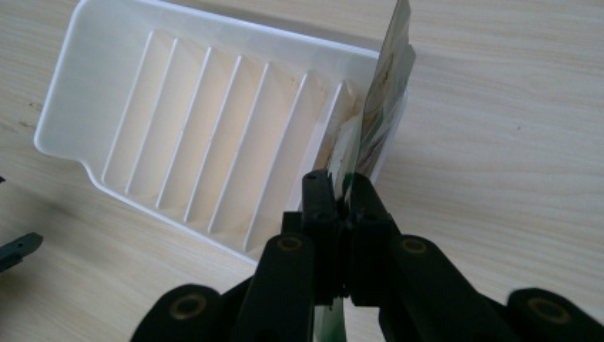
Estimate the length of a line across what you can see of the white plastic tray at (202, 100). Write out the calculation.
Physical size ≈ 14.8 cm
Edges: (167, 221), (231, 18)
Size in pixels = sqrt((231 - 167)^2 + (221 - 18)^2) = 213 px
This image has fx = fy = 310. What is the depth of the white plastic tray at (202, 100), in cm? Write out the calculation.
Depth = focal length * physical size / size in pixels = 310 * 14.8 / 213 = 21.5 cm
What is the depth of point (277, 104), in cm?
22.7
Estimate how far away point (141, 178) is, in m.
0.23
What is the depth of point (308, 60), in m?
0.19
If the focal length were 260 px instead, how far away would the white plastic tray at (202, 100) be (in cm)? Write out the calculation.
Depth = focal length * physical size / size in pixels = 260 * 14.8 / 213 = 18.1 cm
